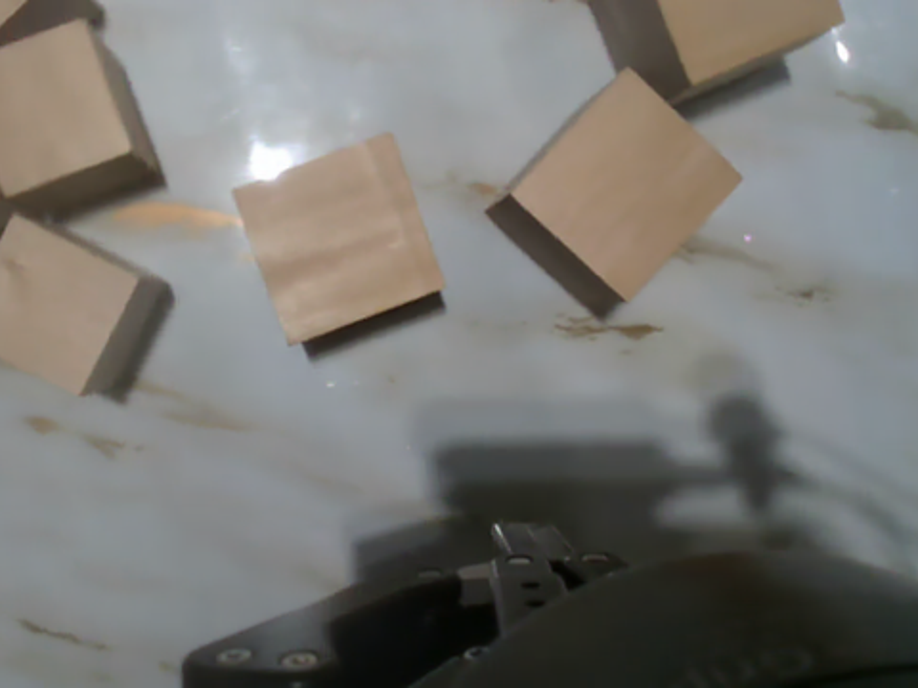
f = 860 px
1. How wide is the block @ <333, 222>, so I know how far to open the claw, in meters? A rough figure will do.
0.06 m
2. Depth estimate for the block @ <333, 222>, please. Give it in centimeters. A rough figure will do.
30 cm
